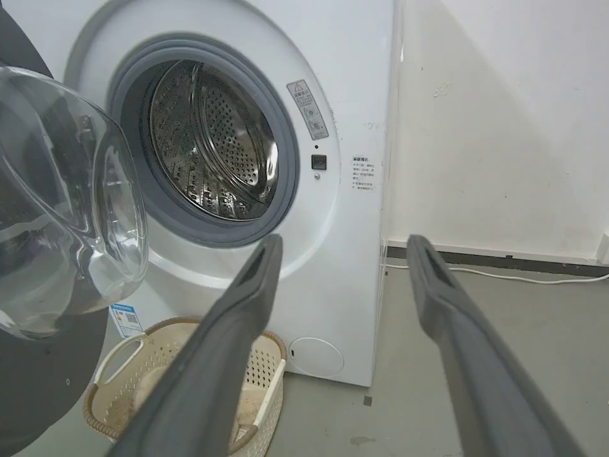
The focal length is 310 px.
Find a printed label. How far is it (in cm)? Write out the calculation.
Location: (299, 89)
Endpoints: (295, 81), (322, 138)
Span in the image = √((322 - 295)² + (138 - 81)²) = 63 px
Real span ≈ 8.2 cm
Depth = focal length · real span / span in the image = 310 · 8.2 / 63 = 40.3 cm
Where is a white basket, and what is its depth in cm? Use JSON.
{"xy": [107, 400], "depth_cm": 50.4}
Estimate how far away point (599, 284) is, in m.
0.933
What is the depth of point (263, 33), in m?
0.396
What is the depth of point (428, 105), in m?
0.861
